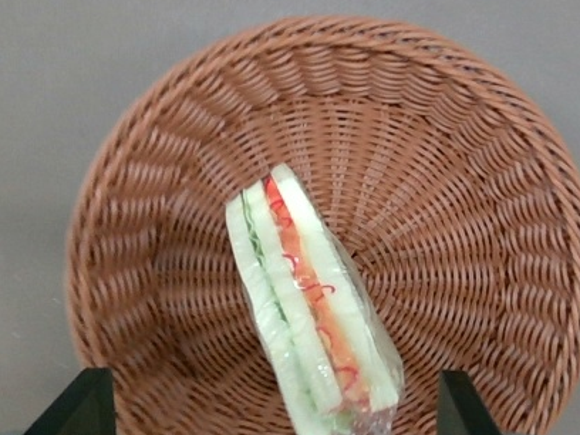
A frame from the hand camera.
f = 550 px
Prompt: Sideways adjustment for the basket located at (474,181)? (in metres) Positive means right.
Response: +0.108

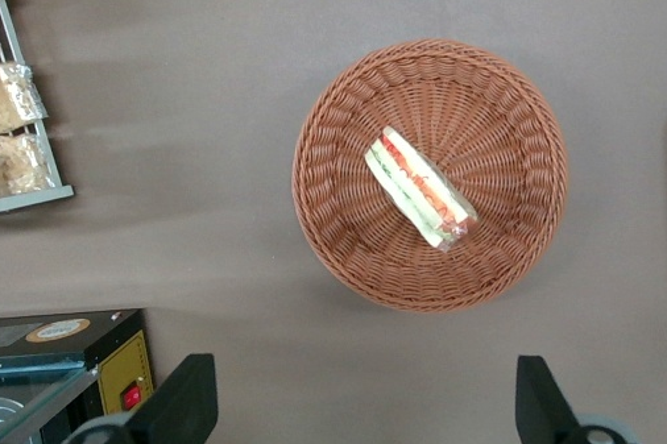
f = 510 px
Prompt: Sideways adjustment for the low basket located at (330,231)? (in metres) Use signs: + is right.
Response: -0.073

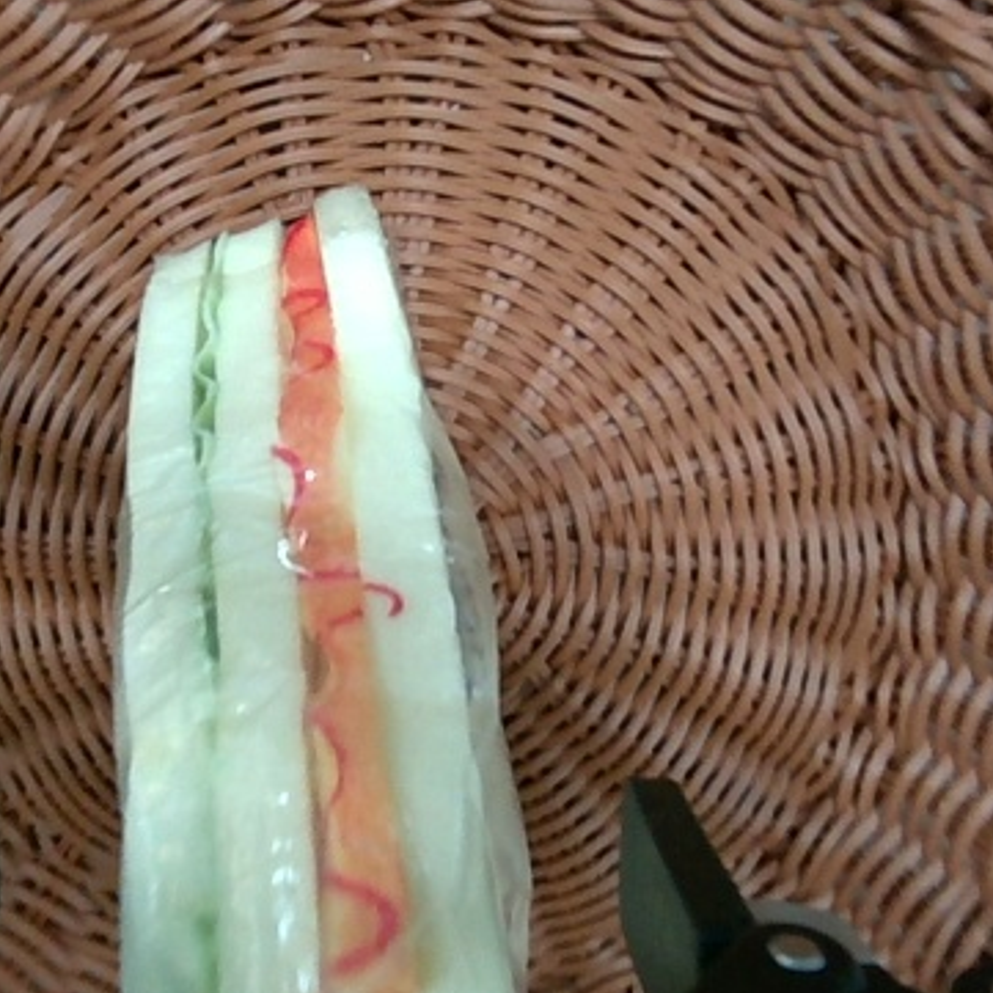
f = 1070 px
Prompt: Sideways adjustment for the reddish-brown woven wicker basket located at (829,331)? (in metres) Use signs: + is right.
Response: +0.103

